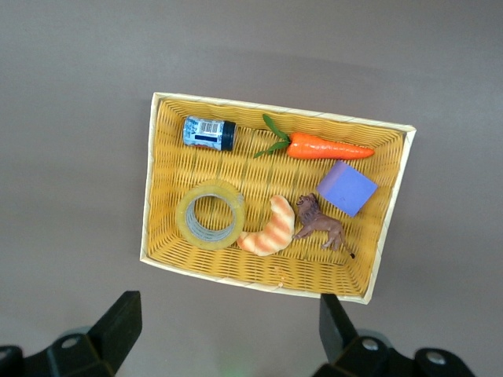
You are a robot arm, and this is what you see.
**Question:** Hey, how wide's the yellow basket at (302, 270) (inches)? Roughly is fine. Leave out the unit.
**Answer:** 15

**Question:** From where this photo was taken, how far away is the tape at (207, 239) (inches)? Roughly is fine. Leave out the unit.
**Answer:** 20

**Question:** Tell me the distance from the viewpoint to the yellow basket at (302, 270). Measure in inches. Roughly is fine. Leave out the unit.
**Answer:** 21

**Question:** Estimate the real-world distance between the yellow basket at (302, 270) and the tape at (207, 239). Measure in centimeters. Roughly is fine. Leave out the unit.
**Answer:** 17

